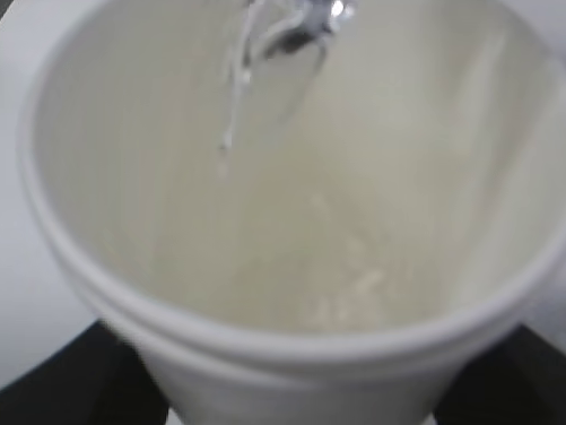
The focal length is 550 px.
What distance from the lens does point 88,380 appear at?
3.09 inches

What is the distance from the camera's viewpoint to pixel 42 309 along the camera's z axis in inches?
8.89

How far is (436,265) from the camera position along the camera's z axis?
11.9cm

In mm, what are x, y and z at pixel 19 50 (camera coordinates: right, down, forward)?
(-153, -95, 328)

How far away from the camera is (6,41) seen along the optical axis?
335 millimetres

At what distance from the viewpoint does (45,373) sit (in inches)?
3.19

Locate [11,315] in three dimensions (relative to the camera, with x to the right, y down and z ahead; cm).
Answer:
(-10.6, 4.0, 22.6)

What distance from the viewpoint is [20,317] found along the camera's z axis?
0.225 meters

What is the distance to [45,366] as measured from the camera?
0.273 feet

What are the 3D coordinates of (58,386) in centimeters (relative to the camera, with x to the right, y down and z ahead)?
(-3.0, 2.3, 7.7)

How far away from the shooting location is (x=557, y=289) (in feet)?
0.681

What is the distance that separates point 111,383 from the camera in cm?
8.0
